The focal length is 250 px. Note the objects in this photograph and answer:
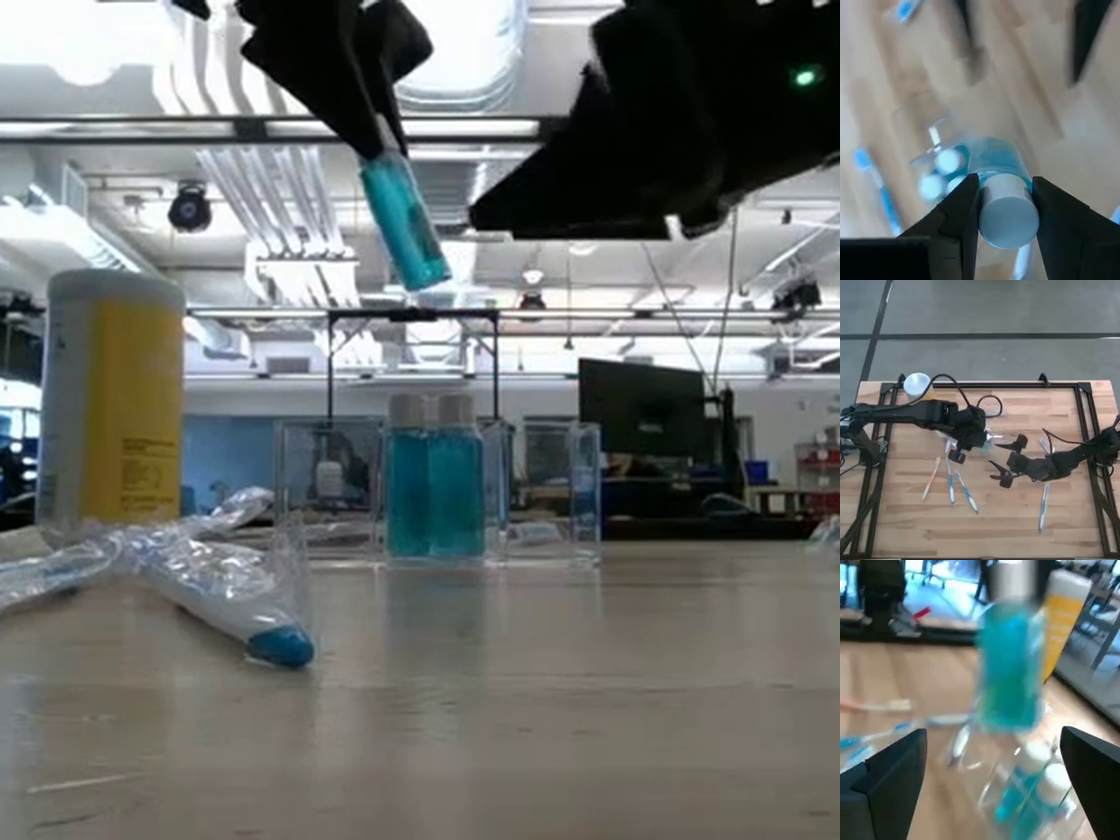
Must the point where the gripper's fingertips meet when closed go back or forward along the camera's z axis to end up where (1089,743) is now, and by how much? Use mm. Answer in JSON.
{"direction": "back", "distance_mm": 21}

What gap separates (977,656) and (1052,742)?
270 mm

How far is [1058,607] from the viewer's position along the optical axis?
39.5cm

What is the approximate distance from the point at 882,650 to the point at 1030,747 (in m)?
0.38

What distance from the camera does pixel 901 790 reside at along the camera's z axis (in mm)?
77

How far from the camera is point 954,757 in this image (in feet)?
1.03

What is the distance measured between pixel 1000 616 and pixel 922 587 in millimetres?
4289

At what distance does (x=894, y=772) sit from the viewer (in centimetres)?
7.2

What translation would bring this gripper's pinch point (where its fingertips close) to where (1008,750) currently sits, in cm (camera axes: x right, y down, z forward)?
(3.0, 5.2, 24.3)

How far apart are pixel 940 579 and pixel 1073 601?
4327 mm

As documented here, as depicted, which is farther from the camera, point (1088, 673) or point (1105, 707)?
point (1088, 673)

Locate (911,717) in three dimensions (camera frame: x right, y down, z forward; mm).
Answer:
(-96, 24, 354)

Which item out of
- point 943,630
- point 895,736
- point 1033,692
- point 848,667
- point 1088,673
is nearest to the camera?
point 1033,692

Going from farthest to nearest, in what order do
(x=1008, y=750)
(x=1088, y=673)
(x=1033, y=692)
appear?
(x=1088, y=673)
(x=1008, y=750)
(x=1033, y=692)

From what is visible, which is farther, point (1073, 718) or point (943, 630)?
point (943, 630)

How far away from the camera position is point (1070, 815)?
29.2cm

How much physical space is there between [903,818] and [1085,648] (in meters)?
3.68

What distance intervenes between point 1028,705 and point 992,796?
7.53 inches

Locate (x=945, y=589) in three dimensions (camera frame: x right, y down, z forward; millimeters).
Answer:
(-571, -1814, 4141)

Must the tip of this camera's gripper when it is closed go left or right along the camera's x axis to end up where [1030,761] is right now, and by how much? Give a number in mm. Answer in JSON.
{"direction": "right", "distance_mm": 34}

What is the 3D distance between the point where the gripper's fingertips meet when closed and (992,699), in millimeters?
26

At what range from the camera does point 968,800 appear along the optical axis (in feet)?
0.90

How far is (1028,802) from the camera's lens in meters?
0.21

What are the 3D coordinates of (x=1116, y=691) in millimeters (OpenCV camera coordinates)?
(1490, -89, 2778)

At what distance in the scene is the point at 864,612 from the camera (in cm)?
47.6

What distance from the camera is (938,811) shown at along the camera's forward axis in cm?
25.4

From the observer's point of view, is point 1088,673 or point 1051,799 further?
point 1088,673
